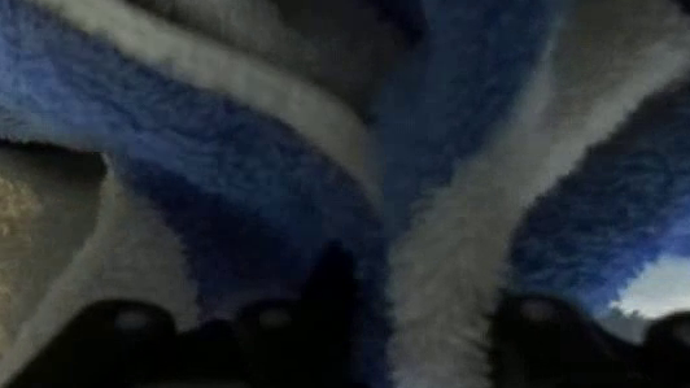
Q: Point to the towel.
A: (218, 66)
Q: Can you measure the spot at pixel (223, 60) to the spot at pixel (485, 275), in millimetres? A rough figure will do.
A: About 54 millimeters apart.
